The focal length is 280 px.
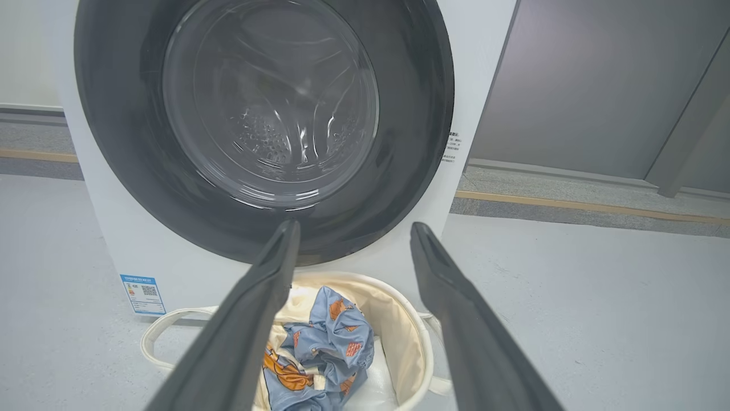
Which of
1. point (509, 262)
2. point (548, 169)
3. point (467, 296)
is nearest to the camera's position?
point (467, 296)

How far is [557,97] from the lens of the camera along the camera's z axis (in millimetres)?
1419

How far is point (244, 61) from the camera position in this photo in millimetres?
388

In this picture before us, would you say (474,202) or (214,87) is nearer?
(214,87)

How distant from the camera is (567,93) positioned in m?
1.408

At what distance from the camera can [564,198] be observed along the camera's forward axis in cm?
130.3

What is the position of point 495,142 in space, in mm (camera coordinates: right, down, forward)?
(713, -320, 1535)

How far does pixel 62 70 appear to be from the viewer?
0.341 meters

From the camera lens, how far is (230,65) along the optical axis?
390mm

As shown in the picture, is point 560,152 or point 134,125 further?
point 560,152

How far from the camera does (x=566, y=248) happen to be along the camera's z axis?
113.7cm

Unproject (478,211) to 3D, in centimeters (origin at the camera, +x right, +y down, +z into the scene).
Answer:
(52.1, 5.1, 129.8)

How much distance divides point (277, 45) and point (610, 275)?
1.291 m

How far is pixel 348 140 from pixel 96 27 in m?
0.336

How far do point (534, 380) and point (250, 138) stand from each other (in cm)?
47.2

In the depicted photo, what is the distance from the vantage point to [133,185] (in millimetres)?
398

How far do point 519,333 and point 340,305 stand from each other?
550 mm

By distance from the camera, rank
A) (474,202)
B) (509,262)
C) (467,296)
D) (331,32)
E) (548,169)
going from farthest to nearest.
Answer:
1. (548,169)
2. (474,202)
3. (509,262)
4. (331,32)
5. (467,296)

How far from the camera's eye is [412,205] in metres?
0.440

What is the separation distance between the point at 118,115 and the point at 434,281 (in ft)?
1.506

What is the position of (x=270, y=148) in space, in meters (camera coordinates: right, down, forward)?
(-0.155, -0.086, 0.457)

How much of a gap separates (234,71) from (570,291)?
1.104m

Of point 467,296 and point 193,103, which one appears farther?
point 193,103
